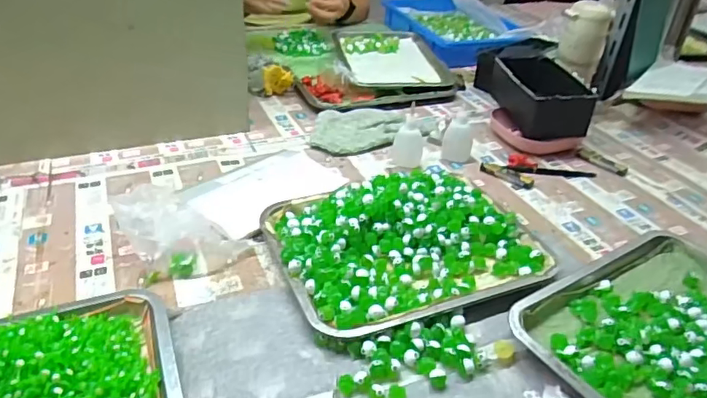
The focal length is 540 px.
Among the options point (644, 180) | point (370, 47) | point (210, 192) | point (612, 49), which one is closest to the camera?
point (210, 192)

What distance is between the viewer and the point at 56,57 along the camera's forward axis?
0.809 metres

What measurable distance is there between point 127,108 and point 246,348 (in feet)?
1.711

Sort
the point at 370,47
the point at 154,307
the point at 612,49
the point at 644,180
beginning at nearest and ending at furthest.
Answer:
1. the point at 154,307
2. the point at 644,180
3. the point at 612,49
4. the point at 370,47

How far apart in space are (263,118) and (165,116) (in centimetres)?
15.7

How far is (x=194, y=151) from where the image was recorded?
815 millimetres

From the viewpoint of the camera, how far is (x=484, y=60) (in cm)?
100.2

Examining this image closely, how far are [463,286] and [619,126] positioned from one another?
54.4 cm

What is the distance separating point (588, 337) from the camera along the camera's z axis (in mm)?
533

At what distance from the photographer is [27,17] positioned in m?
0.767

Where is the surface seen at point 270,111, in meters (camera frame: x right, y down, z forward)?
(-0.144, -0.152, 0.946)

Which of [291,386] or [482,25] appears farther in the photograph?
[482,25]

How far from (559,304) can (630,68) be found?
0.587m

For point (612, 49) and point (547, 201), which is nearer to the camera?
point (547, 201)

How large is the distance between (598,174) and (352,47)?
0.572 metres

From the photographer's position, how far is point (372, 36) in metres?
1.173

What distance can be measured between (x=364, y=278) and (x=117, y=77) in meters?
0.532

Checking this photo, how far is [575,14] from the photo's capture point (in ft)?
2.847

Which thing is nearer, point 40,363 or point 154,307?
point 40,363

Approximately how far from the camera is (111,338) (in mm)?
496

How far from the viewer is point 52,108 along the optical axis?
840 mm

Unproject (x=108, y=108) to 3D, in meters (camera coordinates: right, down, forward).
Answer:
(-0.388, -0.143, 0.864)

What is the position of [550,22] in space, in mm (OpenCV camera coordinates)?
(396, -354, 1095)
